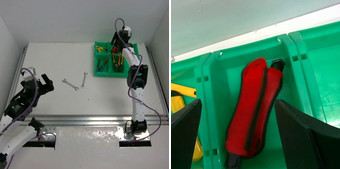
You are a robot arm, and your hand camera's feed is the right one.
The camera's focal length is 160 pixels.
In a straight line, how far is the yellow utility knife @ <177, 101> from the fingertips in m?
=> Approximately 0.169 m.
